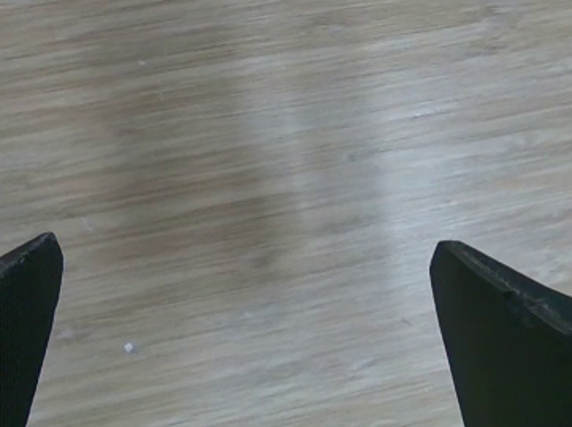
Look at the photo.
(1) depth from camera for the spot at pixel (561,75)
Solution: 22 cm
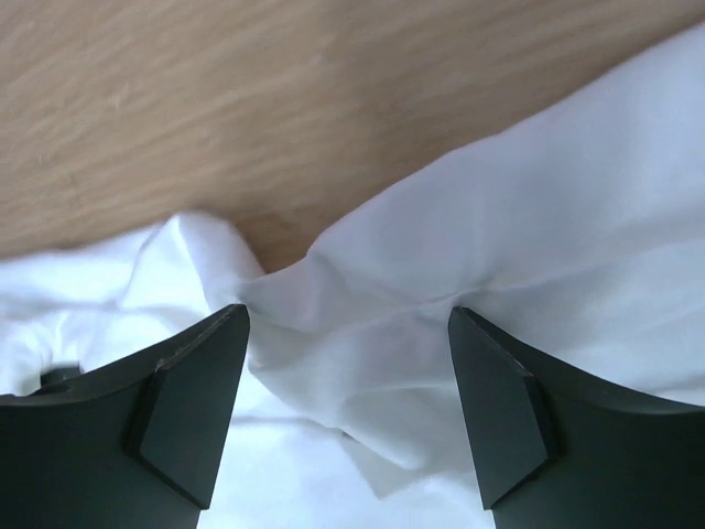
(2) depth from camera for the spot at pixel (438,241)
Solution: 13 cm
